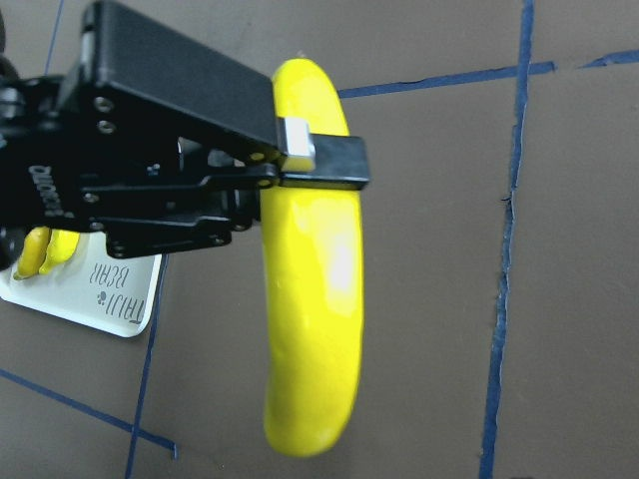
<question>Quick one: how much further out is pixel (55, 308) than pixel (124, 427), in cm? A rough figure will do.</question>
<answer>Depth difference is 11 centimetres.</answer>
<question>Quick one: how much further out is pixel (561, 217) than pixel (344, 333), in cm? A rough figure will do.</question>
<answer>Depth difference is 17 centimetres.</answer>
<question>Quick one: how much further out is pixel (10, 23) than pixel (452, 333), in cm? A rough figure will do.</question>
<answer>Depth difference is 57 centimetres.</answer>
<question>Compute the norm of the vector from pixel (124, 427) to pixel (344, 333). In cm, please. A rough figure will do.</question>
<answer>It comes to 50 centimetres.</answer>
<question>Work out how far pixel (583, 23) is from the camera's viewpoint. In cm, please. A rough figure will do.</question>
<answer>The camera is 37 centimetres from pixel (583, 23).</answer>
